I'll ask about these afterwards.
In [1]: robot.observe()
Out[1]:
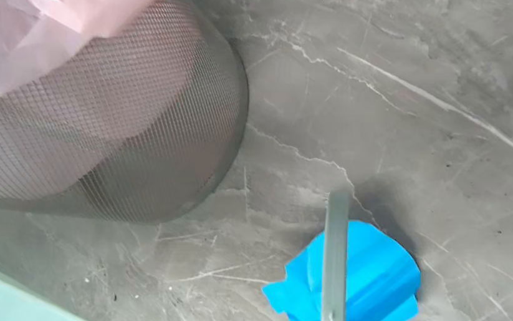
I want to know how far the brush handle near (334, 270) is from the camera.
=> 118 mm
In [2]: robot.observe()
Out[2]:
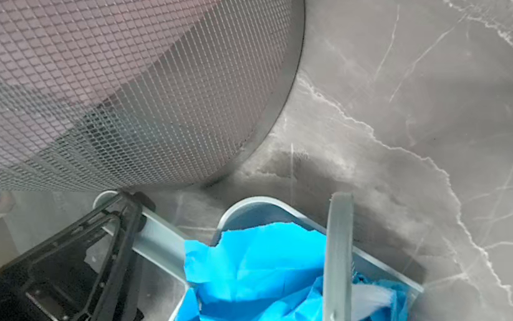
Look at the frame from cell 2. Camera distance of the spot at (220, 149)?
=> 279 mm
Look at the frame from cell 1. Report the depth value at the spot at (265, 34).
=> 440 mm
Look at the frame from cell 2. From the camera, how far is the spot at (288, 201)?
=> 272 mm
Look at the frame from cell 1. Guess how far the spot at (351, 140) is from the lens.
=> 362 mm
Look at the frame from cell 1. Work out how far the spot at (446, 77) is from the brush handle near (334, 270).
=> 274 mm
